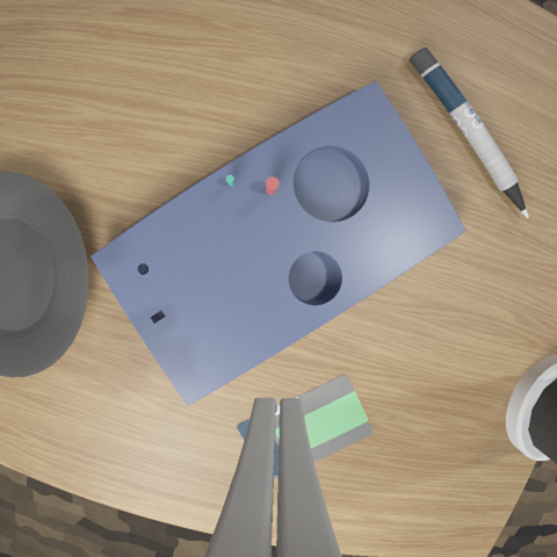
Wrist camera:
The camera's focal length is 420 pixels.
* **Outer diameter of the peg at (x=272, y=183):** 0.7 centimetres
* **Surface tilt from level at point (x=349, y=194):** 0 degrees
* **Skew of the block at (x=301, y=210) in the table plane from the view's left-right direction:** 32 degrees
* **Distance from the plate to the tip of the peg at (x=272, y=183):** 2.3 centimetres
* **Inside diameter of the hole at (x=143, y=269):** 0.7 centimetres
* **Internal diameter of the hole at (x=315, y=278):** 3.3 centimetres
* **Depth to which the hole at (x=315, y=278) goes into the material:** 1.9 centimetres
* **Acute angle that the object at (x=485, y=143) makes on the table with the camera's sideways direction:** 53 degrees
